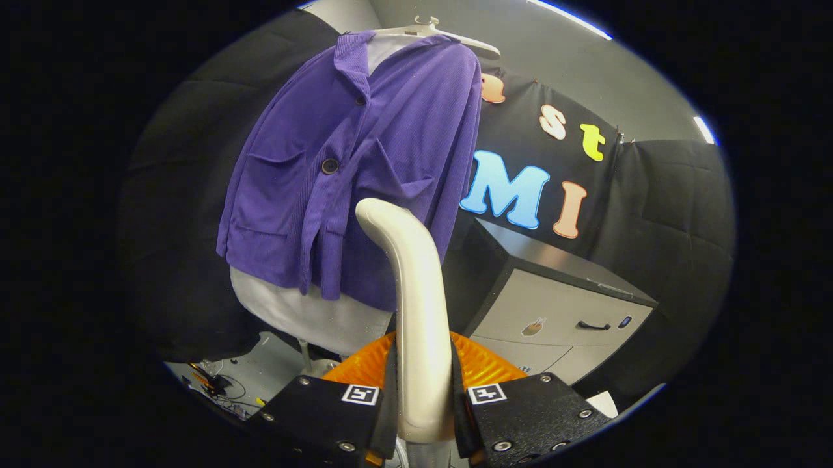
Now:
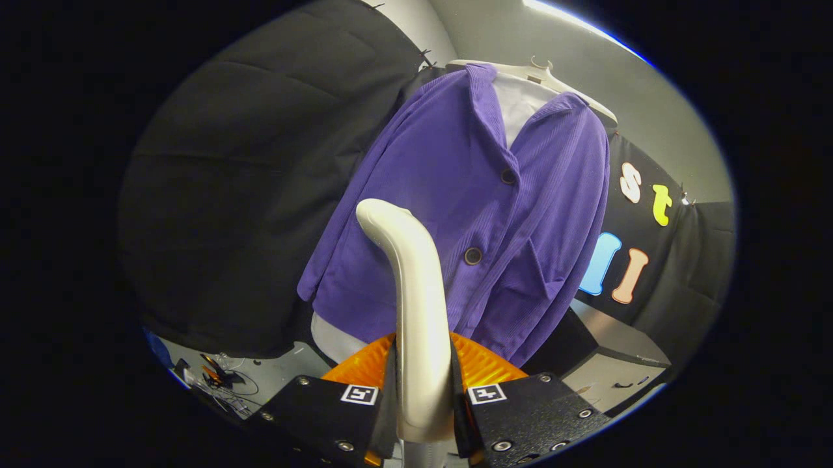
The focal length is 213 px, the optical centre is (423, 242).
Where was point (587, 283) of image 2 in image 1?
[518, 216]
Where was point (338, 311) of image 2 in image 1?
[241, 253]
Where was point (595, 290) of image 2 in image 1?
[530, 224]
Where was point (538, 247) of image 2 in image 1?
[391, 148]
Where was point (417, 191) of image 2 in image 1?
[290, 132]
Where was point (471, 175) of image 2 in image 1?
[328, 108]
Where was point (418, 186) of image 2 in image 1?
[290, 129]
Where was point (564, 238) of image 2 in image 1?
[425, 140]
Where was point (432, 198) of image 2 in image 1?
[300, 134]
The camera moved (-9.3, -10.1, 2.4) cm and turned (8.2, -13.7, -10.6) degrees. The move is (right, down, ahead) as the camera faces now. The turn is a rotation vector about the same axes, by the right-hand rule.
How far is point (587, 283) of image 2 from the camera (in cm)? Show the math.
Match in image 1: (518, 216)
Lens distortion: too large to triangulate
Estimated depth ≈ 67.1 cm
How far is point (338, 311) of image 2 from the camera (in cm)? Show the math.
Match in image 1: (241, 253)
Lens distortion: too large to triangulate
Estimated depth ≈ 29.0 cm
